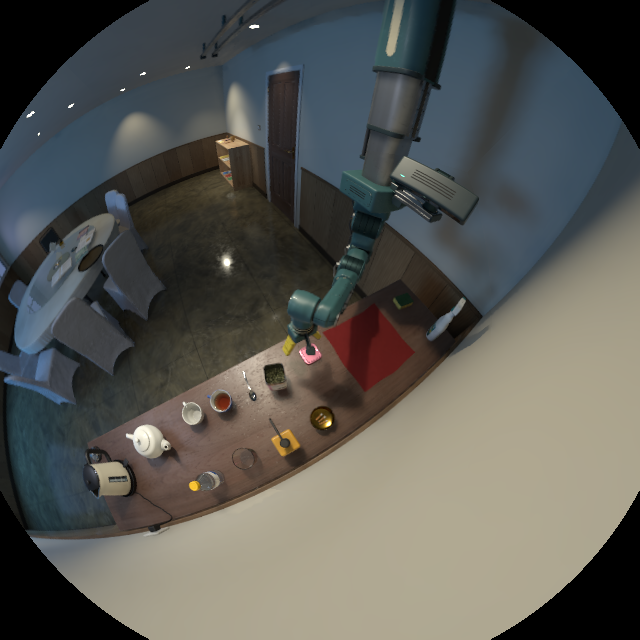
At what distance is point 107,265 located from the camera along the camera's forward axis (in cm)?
113.5

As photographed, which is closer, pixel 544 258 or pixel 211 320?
pixel 544 258

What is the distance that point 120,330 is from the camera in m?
1.558

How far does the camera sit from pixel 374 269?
1.802 m

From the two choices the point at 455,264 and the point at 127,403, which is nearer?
the point at 455,264

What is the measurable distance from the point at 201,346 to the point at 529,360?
2072 millimetres

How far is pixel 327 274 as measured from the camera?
7.565 ft

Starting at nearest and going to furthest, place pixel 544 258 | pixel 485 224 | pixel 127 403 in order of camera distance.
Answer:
pixel 544 258, pixel 485 224, pixel 127 403

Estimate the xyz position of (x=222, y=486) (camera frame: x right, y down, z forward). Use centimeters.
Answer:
(-36.9, 63.0, 59.9)

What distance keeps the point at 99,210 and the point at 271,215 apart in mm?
4295

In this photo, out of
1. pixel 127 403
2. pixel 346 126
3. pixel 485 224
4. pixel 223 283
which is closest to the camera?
pixel 485 224

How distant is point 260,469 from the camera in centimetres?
65.8

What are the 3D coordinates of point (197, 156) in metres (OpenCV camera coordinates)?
(-2.718, -3.628, 3.344)

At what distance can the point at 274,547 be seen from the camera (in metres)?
0.153

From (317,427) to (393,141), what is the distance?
0.969 m

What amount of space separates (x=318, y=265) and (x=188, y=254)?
166.8 centimetres

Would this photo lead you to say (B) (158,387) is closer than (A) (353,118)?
No

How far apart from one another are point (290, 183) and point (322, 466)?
9.095 ft

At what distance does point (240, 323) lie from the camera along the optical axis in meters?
1.915

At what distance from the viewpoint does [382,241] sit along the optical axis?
1.557 metres

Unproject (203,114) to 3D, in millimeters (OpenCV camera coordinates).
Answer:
(-2414, -4258, 2606)

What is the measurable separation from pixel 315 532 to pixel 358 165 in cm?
185.4

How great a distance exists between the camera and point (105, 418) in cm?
122.7
